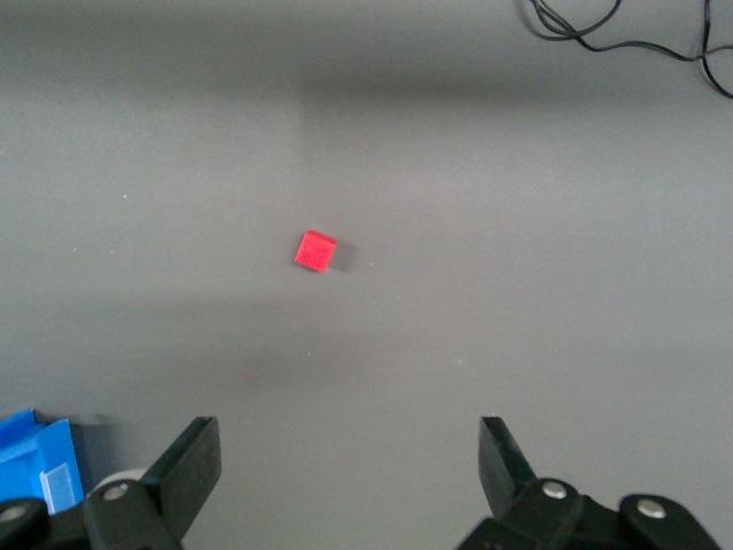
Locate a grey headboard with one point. Can't see any grey headboard.
Would point (617, 24) be more than 25 cm from the camera in this shot? True or false? True.
Estimate the real-world distance between the red cube at (315, 251) and point (498, 350). Roughly 26.0 cm.
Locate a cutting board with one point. Not found.
